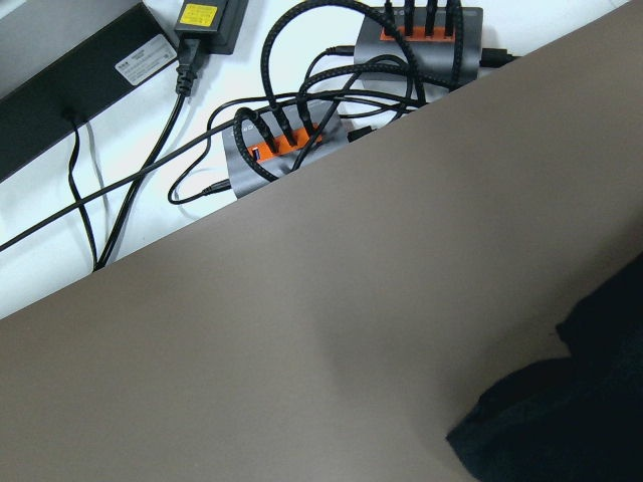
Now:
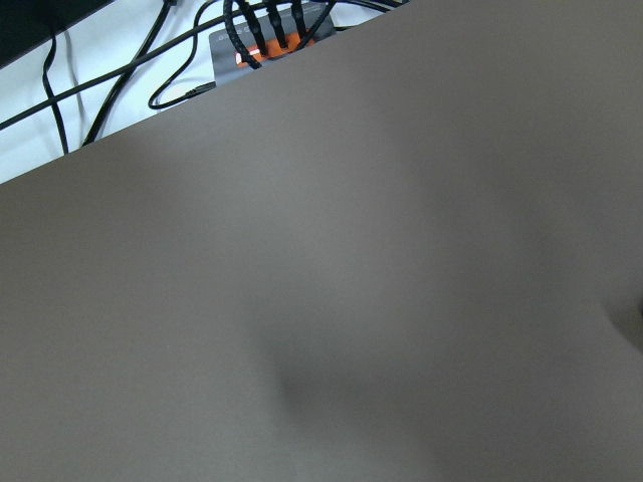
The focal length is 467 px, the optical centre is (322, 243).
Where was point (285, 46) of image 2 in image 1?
[295, 143]
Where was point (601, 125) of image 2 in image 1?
[602, 239]
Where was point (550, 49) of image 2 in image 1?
[550, 159]
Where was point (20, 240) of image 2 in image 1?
[56, 355]
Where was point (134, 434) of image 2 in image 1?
out of view
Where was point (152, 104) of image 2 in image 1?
[171, 199]
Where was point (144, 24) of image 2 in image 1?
[161, 114]
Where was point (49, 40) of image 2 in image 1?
[72, 133]
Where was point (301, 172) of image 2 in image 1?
[313, 288]
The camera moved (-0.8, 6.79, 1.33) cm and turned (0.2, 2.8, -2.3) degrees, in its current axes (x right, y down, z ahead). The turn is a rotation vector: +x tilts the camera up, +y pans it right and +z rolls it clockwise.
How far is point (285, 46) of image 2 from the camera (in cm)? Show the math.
Match in image 1: (295, 143)
Lens distortion: small
With the camera's turn undone = (295, 143) rotated by (-0.2, -2.8, 2.3) degrees = (276, 143)
Disparity in y = 143 − 46 = 97 px
Pixels from centre = 143 − 243 = -100 px
Depth = (focal length × move down − pixels from centre × move ahead) / disparity = (467 × 6.79 − (-100) × 1.33) / 97 = (3170.93 − (-133)) / 97 = 3303.93 / 97 = 34.1 cm
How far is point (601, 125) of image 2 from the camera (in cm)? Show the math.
Match in image 1: (602, 239)
Lens distortion: small
With the camera's turn undone = (602, 239) rotated by (-0.2, -2.8, 2.3) degrees = (572, 251)
Disparity in y = 251 − 125 = 126 px
Pixels from centre = 251 − 243 = 8 px
Depth = (focal length × move down − pixels from centre × move ahead) / disparity = (467 × 6.79 − 8 × 1.33) / 126 = (3170.93 − 10.64) / 126 = 3160.29 / 126 = 25.1 cm
